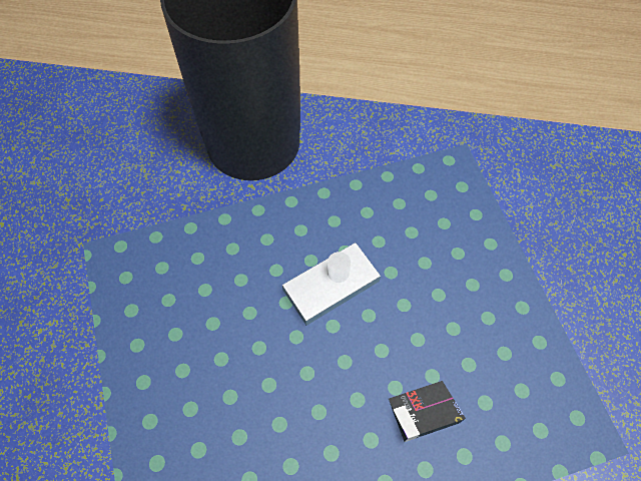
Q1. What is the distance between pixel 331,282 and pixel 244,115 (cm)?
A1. 22cm

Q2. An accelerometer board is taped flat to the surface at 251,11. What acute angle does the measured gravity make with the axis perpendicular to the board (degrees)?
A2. 90°

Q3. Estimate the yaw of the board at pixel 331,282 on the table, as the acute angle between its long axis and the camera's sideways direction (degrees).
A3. 33°

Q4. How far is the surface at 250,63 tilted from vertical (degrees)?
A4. 0°

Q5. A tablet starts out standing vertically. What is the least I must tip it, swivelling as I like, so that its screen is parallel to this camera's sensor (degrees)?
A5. 63°

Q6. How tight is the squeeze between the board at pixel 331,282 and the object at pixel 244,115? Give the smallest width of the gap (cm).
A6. 15cm

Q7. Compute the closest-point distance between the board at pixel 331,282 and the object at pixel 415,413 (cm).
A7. 12cm

